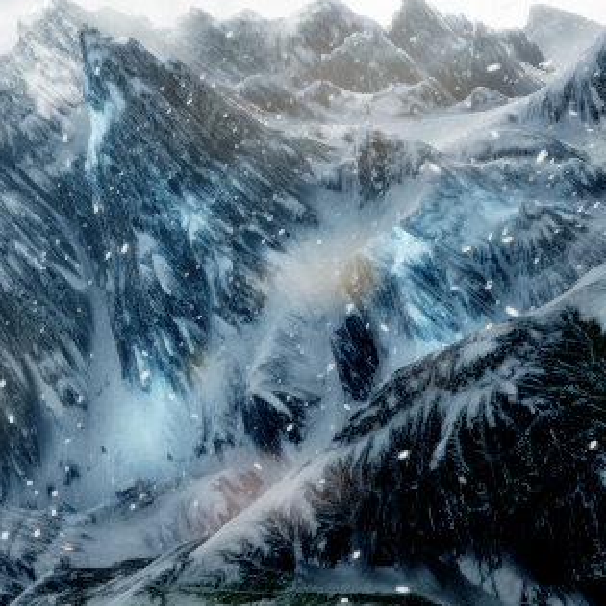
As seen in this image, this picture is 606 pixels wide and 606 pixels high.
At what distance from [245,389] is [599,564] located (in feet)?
50.0

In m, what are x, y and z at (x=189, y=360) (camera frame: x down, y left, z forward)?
(2.27, 4.31, 23.25)

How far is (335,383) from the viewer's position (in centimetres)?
1737

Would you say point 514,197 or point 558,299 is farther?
point 514,197

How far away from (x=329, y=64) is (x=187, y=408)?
24071 millimetres

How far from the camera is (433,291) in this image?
564 inches

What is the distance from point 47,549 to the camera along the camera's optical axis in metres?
16.2

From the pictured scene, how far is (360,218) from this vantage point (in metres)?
22.4

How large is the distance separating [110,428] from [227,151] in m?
12.4

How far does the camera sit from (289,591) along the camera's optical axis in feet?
19.0

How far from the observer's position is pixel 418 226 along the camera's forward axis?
15699 mm

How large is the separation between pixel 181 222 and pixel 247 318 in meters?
5.14

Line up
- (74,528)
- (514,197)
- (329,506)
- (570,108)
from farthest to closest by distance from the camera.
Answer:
(570,108) > (74,528) > (514,197) > (329,506)

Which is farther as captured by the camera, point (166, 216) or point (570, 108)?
point (166, 216)

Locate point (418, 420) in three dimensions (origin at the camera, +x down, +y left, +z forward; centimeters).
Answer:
(129, -125, 656)

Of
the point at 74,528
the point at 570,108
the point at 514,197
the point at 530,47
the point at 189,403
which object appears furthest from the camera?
the point at 530,47

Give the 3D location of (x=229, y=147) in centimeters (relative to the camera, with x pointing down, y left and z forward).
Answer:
(-621, 298, 2590)

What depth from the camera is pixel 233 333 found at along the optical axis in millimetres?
22197

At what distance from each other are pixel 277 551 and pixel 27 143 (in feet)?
117

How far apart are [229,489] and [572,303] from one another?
12.6 m

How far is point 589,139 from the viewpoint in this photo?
19243 millimetres

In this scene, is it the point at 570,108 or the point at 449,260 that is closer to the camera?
the point at 449,260

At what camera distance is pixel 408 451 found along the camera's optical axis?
6.31 m
